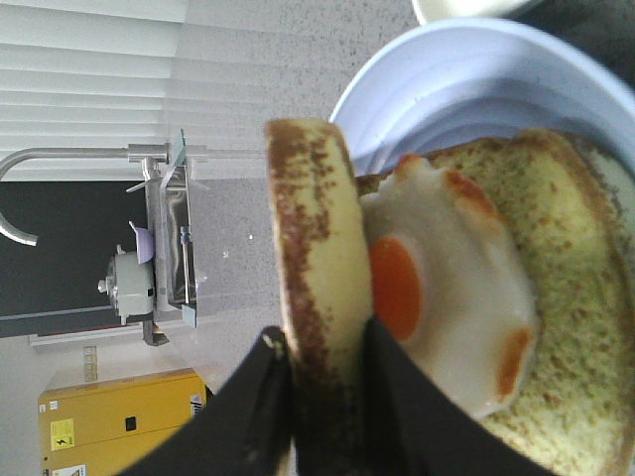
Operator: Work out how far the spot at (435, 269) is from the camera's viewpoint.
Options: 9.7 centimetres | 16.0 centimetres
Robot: 16.0 centimetres
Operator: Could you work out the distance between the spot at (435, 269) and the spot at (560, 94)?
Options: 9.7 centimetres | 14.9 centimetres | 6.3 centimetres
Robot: 6.3 centimetres
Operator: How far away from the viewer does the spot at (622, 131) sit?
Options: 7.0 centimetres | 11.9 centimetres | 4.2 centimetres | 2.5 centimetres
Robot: 11.9 centimetres
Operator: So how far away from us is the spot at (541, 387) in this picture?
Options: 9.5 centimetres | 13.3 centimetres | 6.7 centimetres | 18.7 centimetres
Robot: 13.3 centimetres
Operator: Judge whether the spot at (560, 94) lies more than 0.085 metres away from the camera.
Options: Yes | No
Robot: Yes
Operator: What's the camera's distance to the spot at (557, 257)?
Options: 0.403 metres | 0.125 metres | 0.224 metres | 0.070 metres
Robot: 0.125 metres
